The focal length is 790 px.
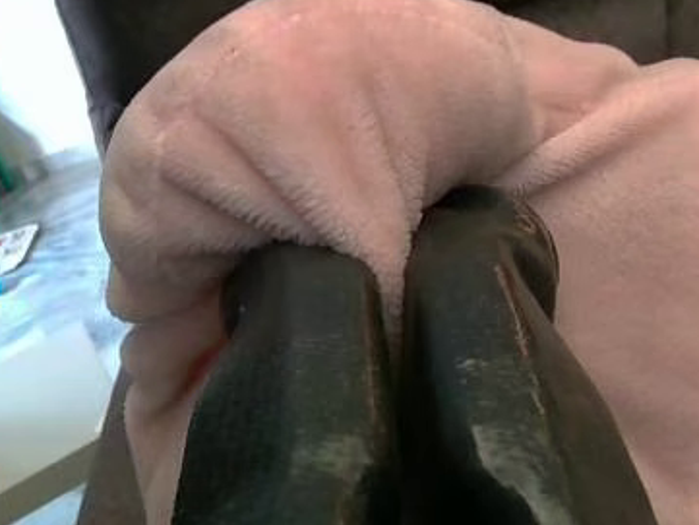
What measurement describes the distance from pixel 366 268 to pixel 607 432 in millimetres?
26

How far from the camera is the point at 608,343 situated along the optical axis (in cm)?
10.7

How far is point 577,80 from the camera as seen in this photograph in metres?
0.122

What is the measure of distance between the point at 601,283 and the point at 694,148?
24mm

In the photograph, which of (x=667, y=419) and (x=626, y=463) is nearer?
(x=626, y=463)

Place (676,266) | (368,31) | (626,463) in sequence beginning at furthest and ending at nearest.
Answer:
(676,266)
(368,31)
(626,463)

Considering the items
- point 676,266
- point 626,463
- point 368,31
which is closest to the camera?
point 626,463

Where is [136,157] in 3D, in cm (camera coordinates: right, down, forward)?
(-2.4, -1.2, 8.7)

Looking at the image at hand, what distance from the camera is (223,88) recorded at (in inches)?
3.17

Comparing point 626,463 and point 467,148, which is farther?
point 467,148

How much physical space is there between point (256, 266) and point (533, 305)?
0.028 metres

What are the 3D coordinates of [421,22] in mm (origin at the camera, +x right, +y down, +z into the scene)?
(8, -28, 89)

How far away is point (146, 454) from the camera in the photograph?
12.0 centimetres

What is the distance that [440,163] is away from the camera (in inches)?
3.56

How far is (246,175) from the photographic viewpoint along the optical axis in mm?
80

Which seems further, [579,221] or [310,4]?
[579,221]

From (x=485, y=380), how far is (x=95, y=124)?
781 millimetres

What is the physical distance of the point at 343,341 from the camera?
0.067 metres

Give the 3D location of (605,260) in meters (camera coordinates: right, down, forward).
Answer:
(0.035, -0.001, 0.109)

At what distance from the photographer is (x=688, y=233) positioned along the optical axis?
108mm

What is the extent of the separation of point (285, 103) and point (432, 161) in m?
0.019

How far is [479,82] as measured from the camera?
9.2cm
